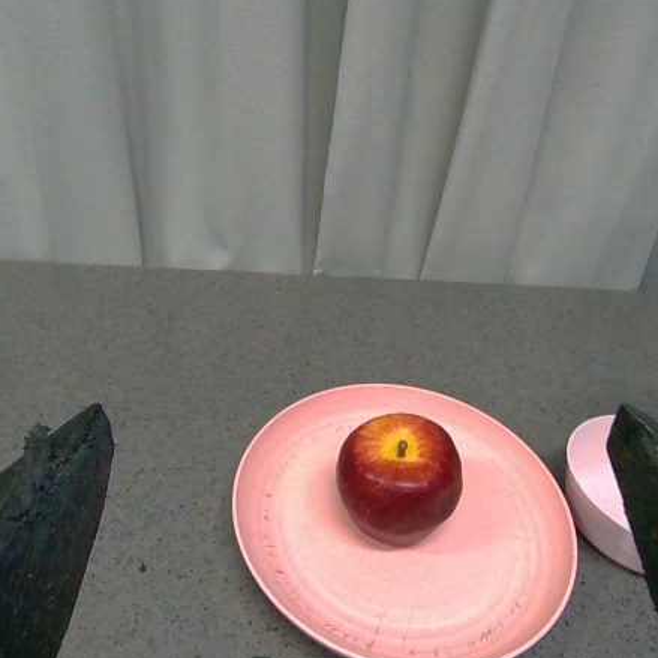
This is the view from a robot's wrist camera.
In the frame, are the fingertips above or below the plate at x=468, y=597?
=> In the frame, the fingertips are above the plate at x=468, y=597.
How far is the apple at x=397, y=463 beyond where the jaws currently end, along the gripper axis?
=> Still 19.3cm.
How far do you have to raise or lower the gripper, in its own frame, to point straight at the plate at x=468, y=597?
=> The gripper should go 27.0cm down.
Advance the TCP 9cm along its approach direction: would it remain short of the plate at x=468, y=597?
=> Yep.
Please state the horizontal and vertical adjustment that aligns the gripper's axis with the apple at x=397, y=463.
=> You'd move 5.1cm right and 19.6cm down.
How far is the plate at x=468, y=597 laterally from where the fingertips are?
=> That's 9.5cm right.
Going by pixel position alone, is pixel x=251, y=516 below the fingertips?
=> Yep.
